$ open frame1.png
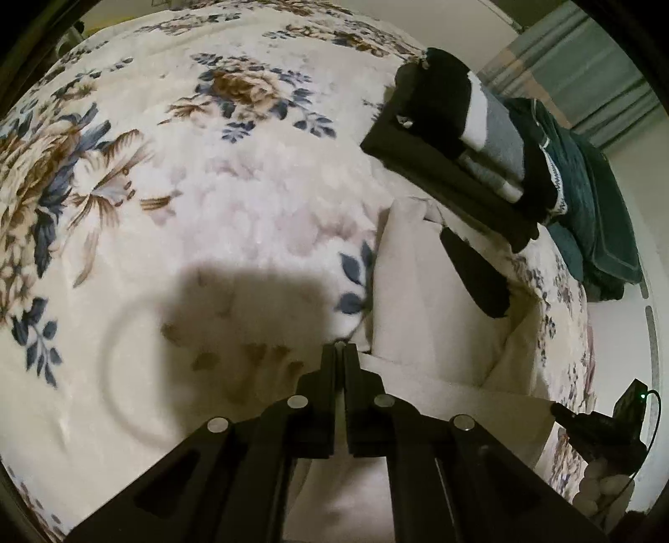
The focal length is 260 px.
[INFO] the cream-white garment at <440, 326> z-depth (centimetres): 22.9
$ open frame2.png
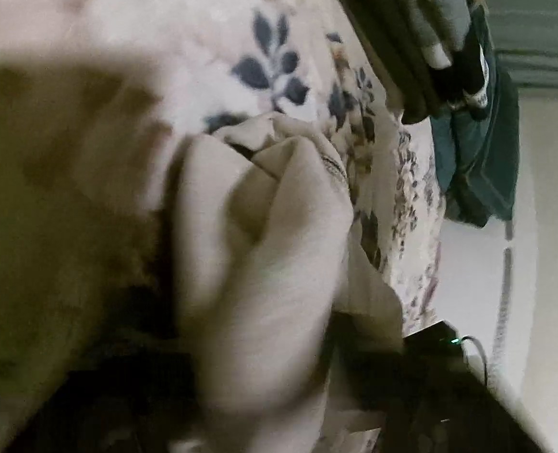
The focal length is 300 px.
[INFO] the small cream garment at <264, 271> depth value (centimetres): 8.2
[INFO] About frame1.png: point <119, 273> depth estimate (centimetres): 12.2
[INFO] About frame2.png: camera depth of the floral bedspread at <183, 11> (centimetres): 9.1
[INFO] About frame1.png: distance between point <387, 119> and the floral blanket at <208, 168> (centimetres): 20.9
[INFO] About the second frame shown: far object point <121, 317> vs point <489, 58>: point <489, 58>
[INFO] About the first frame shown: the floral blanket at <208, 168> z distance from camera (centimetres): 17.4
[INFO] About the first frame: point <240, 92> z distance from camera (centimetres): 21.0
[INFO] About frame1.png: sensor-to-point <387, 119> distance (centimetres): 25.6
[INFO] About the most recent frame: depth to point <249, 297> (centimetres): 7.9
